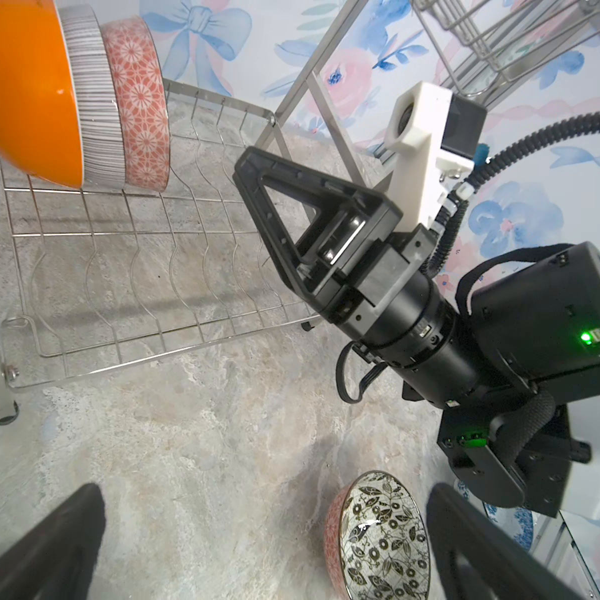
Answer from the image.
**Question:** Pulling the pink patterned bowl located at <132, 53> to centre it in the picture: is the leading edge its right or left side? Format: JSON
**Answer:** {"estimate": "right"}

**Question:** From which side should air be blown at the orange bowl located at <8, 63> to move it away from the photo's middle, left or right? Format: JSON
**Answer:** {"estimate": "right"}

